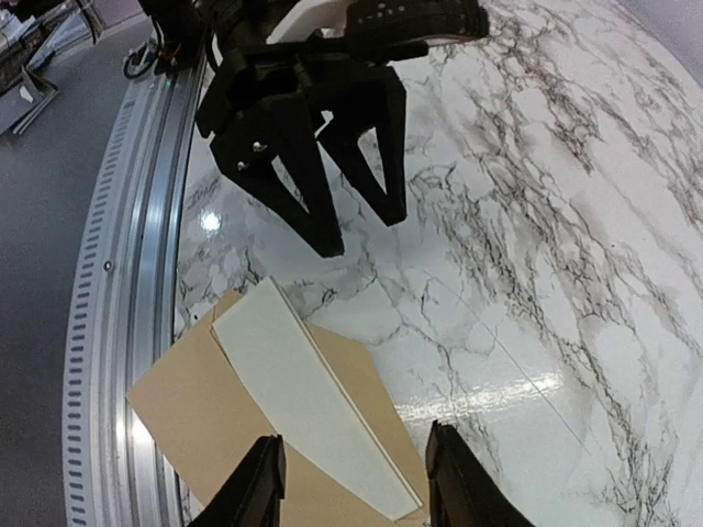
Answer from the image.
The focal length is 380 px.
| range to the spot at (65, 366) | 28.2cm. |
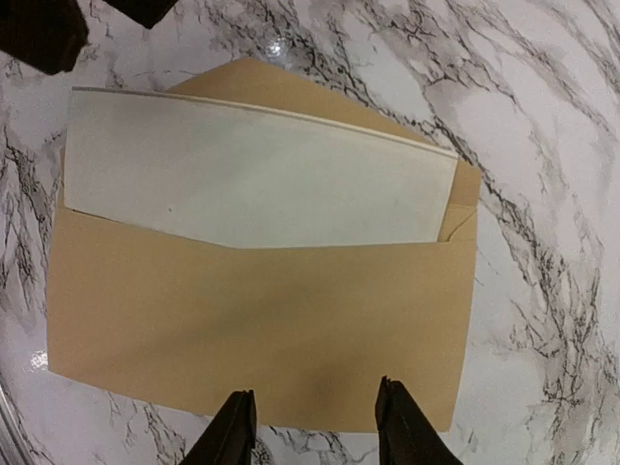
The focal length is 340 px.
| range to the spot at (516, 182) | 15.3cm. |
